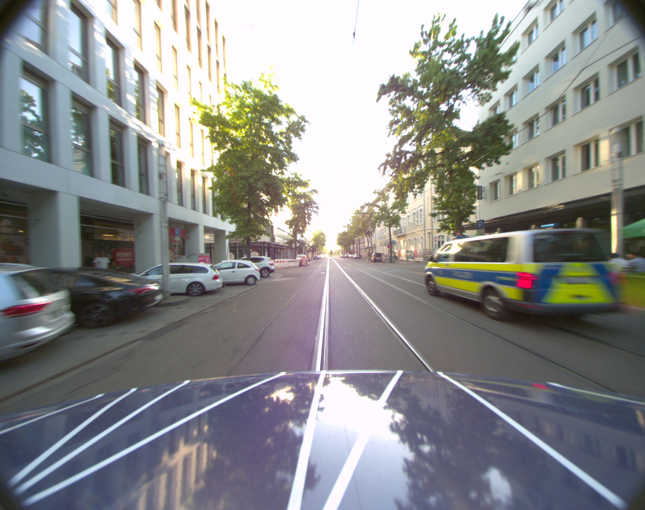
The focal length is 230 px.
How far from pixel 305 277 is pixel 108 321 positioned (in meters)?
12.2

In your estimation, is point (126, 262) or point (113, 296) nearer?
point (113, 296)

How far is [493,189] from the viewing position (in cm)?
1909

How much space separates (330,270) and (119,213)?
17525 millimetres

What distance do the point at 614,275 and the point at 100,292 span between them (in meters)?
10.3

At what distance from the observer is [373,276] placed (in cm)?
1685

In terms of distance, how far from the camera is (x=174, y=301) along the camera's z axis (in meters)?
8.57

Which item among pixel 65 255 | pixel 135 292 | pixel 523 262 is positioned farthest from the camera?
pixel 65 255

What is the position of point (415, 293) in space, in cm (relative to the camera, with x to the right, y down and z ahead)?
(376, 147, 925)

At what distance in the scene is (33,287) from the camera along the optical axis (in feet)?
12.7

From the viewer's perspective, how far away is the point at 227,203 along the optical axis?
14.0 meters

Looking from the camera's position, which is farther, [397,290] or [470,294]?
[397,290]

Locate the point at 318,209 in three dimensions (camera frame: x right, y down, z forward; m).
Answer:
(-0.73, -7.04, 32.94)

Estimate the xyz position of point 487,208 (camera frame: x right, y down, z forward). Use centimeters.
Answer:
(1411, -420, 1954)

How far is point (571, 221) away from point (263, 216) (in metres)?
18.5

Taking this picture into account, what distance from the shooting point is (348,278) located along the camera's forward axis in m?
15.7

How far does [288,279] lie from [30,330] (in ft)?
43.5

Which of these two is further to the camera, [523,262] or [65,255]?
[65,255]

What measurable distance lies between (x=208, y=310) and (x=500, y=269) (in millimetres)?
8334

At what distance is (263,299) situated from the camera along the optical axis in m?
9.32

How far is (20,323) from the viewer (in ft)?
11.3

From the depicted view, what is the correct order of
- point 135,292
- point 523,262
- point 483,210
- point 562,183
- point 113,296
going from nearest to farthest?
point 523,262
point 113,296
point 135,292
point 562,183
point 483,210

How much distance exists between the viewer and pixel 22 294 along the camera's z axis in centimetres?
361
